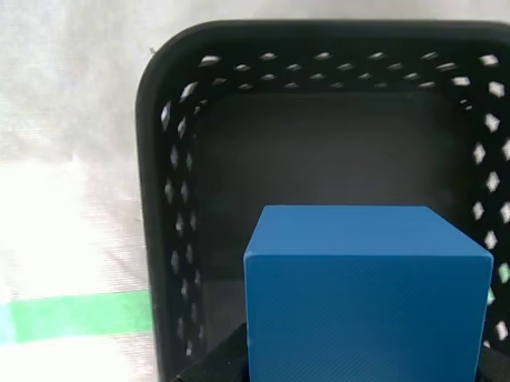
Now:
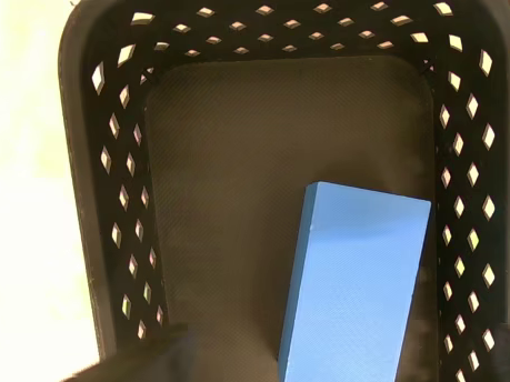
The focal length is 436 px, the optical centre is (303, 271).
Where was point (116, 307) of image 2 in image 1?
[173, 330]
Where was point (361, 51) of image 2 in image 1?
[403, 89]
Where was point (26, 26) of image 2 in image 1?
[86, 54]
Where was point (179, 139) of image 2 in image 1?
[226, 165]
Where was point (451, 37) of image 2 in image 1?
[492, 83]
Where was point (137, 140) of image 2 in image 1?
[188, 167]
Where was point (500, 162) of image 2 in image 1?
out of view
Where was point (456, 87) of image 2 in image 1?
[493, 128]
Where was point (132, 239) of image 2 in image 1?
[184, 263]
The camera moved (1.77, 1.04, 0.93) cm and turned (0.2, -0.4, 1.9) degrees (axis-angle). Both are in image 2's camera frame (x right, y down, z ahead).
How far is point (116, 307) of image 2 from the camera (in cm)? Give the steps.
Same point in image 1: (173, 330)
Lens distortion: small
Without the rotation = (173, 330) rotated by (-0.2, 0.4, -1.9) degrees = (178, 336)
Parallax in x = 178 − 116 = 62 px
Pixels from centre = 178 − 303 = -125 px
Depth = (focal length × move right − pixels from centre × move ahead) / parallax = (436 × 1.77 − (-125) × 0.93) / 62 = (771.72 − (-116.25)) / 62 = 887.97 / 62 = 14.3 cm
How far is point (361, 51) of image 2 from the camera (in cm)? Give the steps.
Same point in image 1: (403, 89)
Lens distortion: small
Without the rotation = (403, 89) rotated by (-0.2, 0.4, -1.9) degrees = (400, 87)
Parallax in x = 400 − 361 = 39 px
Pixels from centre = 400 − 303 = 97 px
Depth = (focal length × move right − pixels from centre × move ahead) / parallax = (436 × 1.77 − 97 × 0.93) / 39 = (771.72 − 90.21) / 39 = 681.51 / 39 = 17.5 cm
